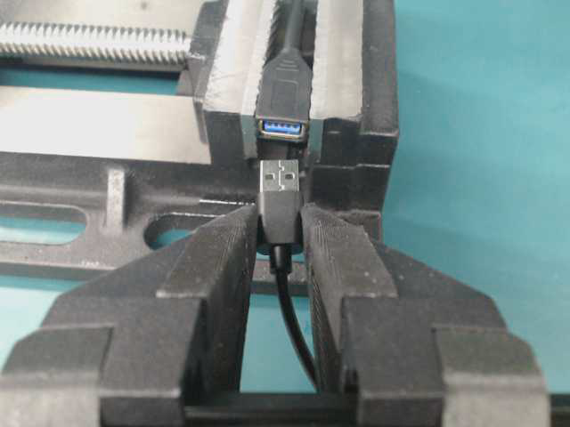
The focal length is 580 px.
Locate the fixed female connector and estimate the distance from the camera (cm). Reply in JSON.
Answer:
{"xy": [282, 124], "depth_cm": 19.5}

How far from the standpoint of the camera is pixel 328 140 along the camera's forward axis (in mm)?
200

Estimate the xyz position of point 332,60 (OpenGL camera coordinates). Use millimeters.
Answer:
(19, 58, -209)

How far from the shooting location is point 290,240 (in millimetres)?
167

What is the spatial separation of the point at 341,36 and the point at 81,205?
0.120m

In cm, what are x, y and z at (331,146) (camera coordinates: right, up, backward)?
(1.8, 2.6, -20.2)

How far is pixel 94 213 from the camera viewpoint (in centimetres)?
22.5

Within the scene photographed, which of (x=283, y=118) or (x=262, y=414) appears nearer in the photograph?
(x=262, y=414)

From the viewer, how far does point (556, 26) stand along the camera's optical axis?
0.329 metres

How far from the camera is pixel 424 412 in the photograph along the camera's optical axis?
7.0cm

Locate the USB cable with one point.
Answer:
(280,187)

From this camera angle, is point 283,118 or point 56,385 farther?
point 283,118

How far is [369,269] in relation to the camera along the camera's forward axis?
0.103 metres

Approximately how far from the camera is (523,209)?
24.5cm

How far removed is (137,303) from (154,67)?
0.627 feet

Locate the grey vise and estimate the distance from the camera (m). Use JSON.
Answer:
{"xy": [356, 134], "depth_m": 0.197}

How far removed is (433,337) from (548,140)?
0.738 feet

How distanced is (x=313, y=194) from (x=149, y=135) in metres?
0.068

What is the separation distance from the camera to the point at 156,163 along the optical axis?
217 mm

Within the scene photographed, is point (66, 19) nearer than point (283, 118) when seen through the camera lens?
No
